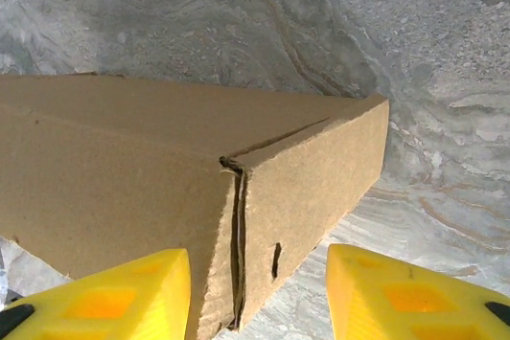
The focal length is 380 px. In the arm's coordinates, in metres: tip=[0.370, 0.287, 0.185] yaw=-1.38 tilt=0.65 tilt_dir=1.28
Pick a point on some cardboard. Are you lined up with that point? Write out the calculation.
Cardboard: at (103, 172)
Spot straight below the gripper: (407, 143)
Offset right in the picture ~ -0.059 m
Offset up in the picture ~ 0.016 m, after correcting for the viewing angle (in raw pixels, the point is below the landing spot)
Picture right, in the arm's axes = (cos(yaw), sin(yaw)) = (cos(-1.38), sin(-1.38)) = (0.190, -0.982)
Picture up, in the arm's axes = (-sin(yaw), cos(yaw)) = (0.982, 0.190)
Move = offset right * picture right + offset up * picture up = -0.059 * (0.190, -0.982) + 0.016 * (0.982, 0.190) = (0.005, 0.061) m
New position = tip + move = (0.370, 0.287) + (0.005, 0.061) = (0.375, 0.348) m
Distance to move = sqrt(0.005**2 + 0.061**2) = 0.061 m
Lined up (within 0.02 m)? 0.061 >= 0.02, so no
